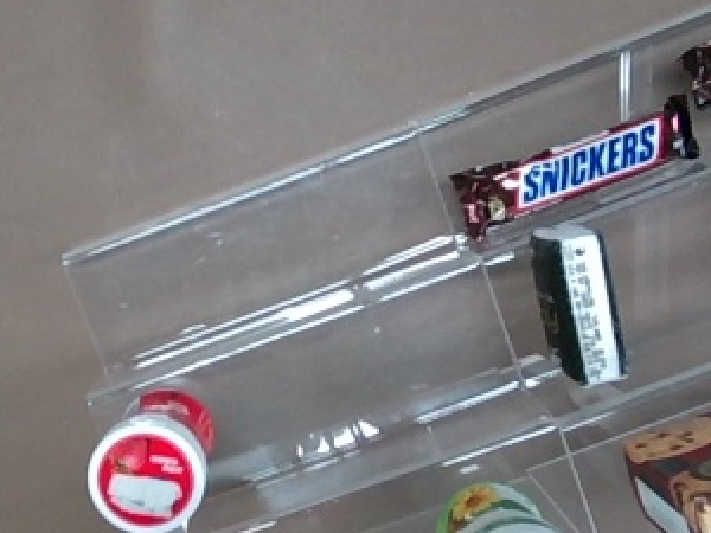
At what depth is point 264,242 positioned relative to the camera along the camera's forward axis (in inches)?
22.58

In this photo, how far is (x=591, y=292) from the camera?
0.446 m

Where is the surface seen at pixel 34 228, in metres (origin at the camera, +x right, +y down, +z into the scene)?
(-0.198, -0.024, 0.567)

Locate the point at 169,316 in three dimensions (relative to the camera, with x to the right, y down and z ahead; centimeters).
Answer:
(-11.5, 3.1, 57.5)

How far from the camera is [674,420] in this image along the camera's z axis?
0.515m

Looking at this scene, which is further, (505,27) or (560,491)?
(505,27)

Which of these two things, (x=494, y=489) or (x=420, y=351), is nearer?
(x=494, y=489)

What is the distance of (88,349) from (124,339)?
0.024m

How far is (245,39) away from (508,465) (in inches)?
11.56

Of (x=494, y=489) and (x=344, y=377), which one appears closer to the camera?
(x=494, y=489)

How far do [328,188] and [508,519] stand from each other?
25.8cm

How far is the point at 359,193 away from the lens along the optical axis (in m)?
0.576

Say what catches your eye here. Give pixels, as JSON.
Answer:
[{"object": "clear shelf", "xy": [439, 358]}]

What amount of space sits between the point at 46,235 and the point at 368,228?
19.9 centimetres

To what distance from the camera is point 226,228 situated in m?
0.570

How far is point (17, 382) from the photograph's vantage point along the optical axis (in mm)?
575

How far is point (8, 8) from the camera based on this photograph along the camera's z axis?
1.826 ft

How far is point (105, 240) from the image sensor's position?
0.568m
